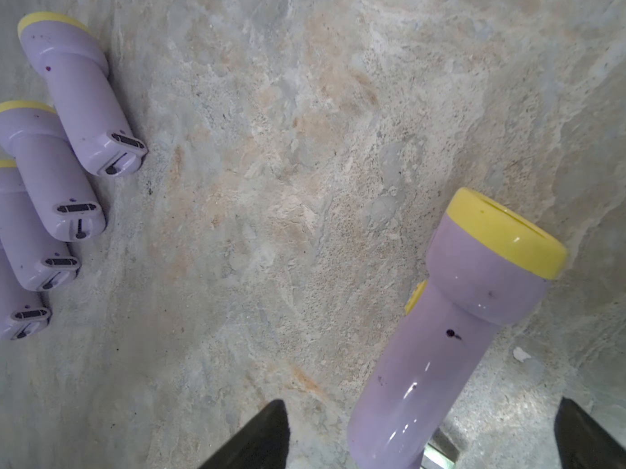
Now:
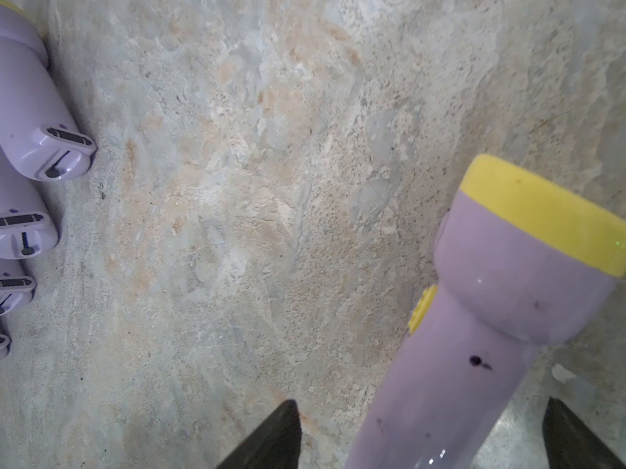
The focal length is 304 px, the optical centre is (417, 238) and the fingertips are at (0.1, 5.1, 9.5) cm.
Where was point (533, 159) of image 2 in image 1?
[506, 190]
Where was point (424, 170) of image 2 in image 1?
[424, 191]
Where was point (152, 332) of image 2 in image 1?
[186, 311]
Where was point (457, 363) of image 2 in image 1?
[437, 335]
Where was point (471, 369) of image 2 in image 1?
[447, 339]
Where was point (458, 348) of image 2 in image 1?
[438, 326]
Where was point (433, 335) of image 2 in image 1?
[422, 315]
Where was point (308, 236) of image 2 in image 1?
[328, 237]
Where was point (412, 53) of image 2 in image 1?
[419, 100]
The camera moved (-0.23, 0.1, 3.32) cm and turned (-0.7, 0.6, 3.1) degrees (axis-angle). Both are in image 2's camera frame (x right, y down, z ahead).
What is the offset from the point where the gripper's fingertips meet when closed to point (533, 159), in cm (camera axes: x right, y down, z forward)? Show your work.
In image 1: (506, 190)
Lens distortion: small
Corrected for the turn = (506, 190) rotated by (0.7, -0.6, -3.1) degrees = (500, 182)
Parallax in x = 500 - 533 = -33 px
Pixels from centre = 500 - 417 = 83 px
Depth = (focal length × move right - pixels from centre × move ahead) / parallax = (304 × (-0.23) - 83 × 3.32) / (-33) = (-69.92 - 275.56) / (-33) = -345.48 / (-33) = 10.5 cm
Right of the camera = (x - centre x) × depth / focal length = (533 - 417) × 10.5 / 304 = 4.0 cm
Down from the camera = (y - centre y) × depth / focal length = (159 - 238) × 10.5 / 304 = -2.7 cm
Offset = (right, down, depth) - fingertips = (4.0, -2.7, 10.5) - (0.1, 5.1, 9.5) = (3.9, -7.8, 1.0) cm
Between the fingers? no
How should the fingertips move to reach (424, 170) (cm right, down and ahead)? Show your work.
In image 1: (424, 191)
Lens distortion: small
Corrected for the turn = (424, 191) rotated by (0.7, -0.6, -3.1) degrees = (418, 187)
Parallax in y = 187 - 170 = 17 px
Pixels from centre = 187 - 238 = -51 px
Depth = (focal length × move down - pixels from centre × move ahead) / parallax = (304 × 0.1 - (-51) × 3.32) / 17 = (30.4 - (-169.32)) / 17 = 199.72 / 17 = 11.7 cm
Right of the camera = (x - centre x) × depth / focal length = (424 - 417) × 11.7 / 304 = 0.3 cm
Down from the camera = (y - centre y) × depth / focal length = (170 - 238) × 11.7 / 304 = -2.6 cm
Offset = (right, down, depth) - fingertips = (0.3, -2.6, 11.7) - (0.1, 5.1, 9.5) = (0.2, -7.7, 2.2) cm
Between the fingers? no
